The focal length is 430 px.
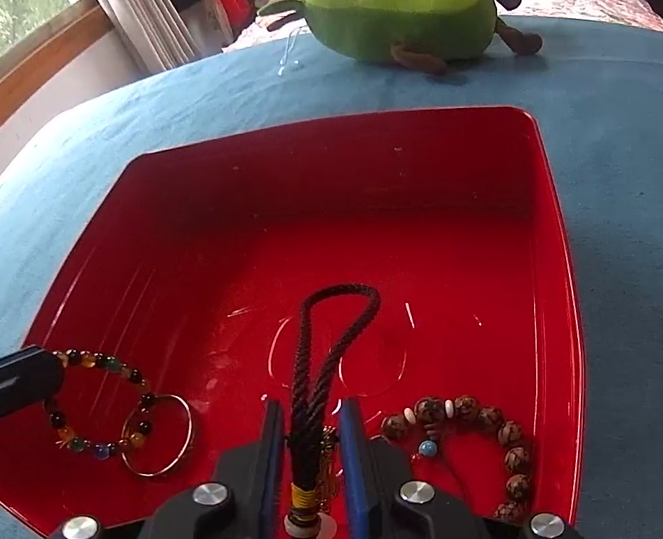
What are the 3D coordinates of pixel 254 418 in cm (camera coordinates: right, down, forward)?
(-3.7, 7.3, 19.9)

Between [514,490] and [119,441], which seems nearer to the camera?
[514,490]

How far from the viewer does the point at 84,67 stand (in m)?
1.424

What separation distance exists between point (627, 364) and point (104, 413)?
0.285 meters

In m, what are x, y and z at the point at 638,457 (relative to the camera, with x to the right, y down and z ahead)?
(0.132, 0.076, 0.135)

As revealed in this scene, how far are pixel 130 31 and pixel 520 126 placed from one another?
75.44 inches

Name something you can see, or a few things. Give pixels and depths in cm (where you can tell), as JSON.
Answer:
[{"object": "thin gold ring", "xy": [157, 436]}, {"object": "multicoloured bead bracelet", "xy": [100, 406]}, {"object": "black braided cord", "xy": [311, 372]}, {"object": "red tray", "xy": [555, 274]}, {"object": "brown bead bracelet", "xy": [489, 424]}, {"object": "green avocado plush", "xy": [408, 9], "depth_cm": 31.6}]

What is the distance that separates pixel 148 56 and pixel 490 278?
76.08 inches

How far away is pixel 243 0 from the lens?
1.883 meters

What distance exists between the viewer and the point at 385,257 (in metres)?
0.239

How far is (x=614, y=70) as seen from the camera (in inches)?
11.79

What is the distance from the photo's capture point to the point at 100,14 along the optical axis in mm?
1448

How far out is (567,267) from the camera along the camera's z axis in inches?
4.96

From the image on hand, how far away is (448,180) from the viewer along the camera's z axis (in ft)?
0.746

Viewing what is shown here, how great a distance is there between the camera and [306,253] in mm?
257

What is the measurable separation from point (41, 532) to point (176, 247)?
216mm

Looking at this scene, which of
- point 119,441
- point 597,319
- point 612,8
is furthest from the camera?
point 612,8

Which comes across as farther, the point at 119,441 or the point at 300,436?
the point at 119,441
